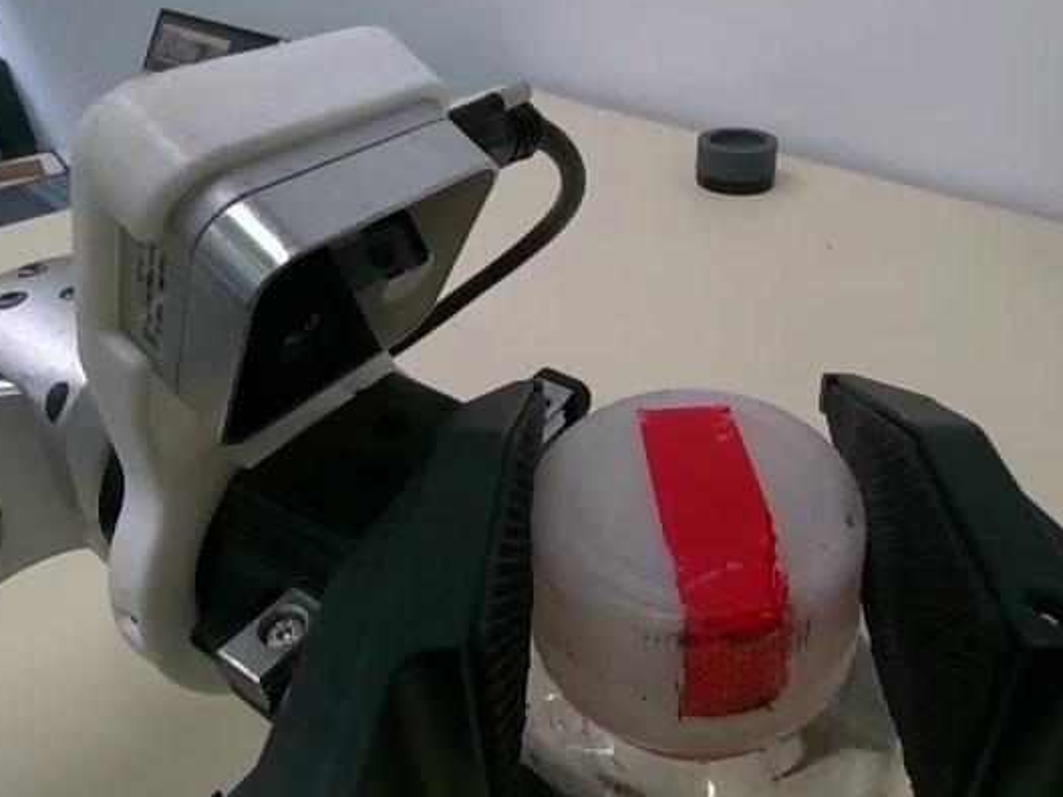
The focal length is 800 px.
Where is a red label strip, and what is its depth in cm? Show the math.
Position in the image: (719, 532)
Edge pixels: (700, 408), (742, 711)
Size in pixels = sqrt((742 - 700)^2 + (711 - 408)^2) = 306 px
Real size ≈ 3.3 cm
Depth = focal length * real size / size in pixels = 800 * 3.3 / 306 = 8.6 cm
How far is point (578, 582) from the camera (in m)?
0.08
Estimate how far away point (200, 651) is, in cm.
13.3
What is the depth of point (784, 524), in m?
0.08
